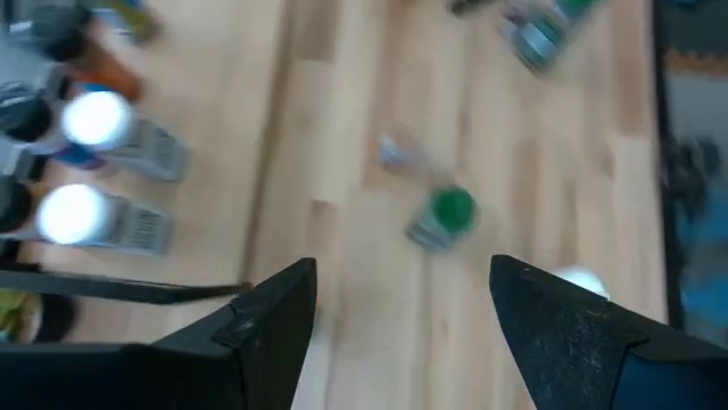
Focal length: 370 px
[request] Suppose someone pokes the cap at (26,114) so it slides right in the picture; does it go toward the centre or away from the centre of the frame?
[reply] Toward the centre
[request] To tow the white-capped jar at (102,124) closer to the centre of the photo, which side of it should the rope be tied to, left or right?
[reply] Right
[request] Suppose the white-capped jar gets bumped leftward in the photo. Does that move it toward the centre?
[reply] No
